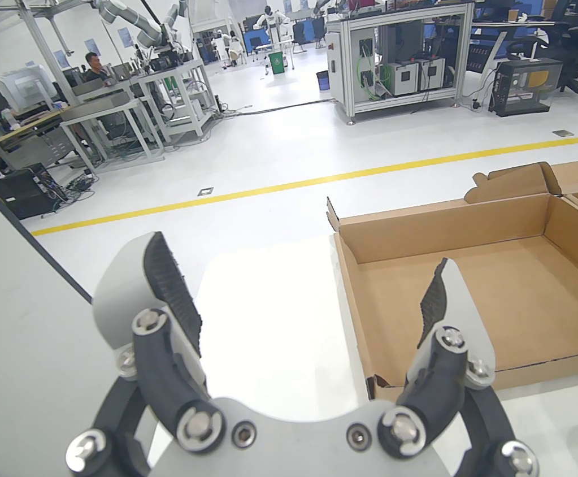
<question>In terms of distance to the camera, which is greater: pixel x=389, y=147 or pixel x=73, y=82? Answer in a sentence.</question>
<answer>Pixel x=73, y=82 sits farther back.</answer>
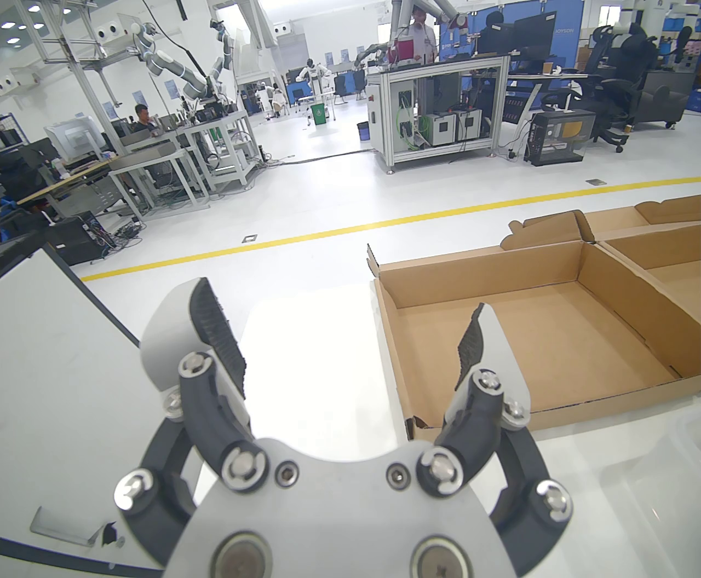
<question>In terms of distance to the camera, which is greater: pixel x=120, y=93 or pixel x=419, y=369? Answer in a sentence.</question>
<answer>Pixel x=120, y=93 sits farther back.</answer>
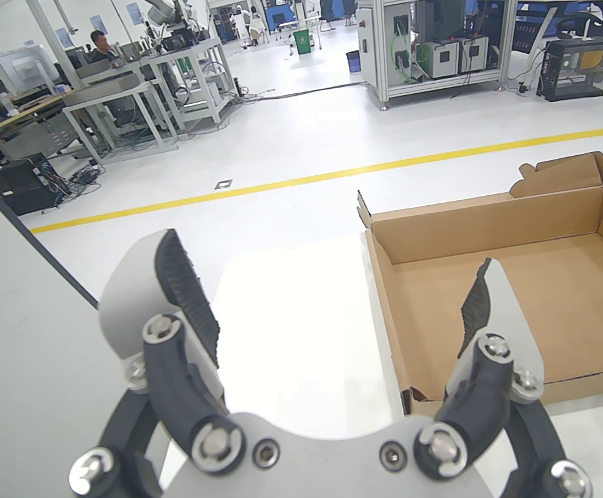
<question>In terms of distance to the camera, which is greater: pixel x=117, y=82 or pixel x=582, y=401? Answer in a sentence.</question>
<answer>Pixel x=117, y=82 sits farther back.</answer>
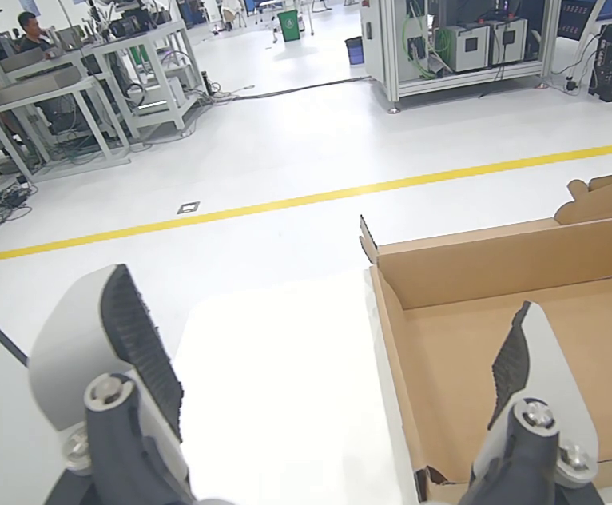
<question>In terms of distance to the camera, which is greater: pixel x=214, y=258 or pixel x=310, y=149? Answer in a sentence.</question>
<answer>Pixel x=310, y=149 sits farther back.</answer>
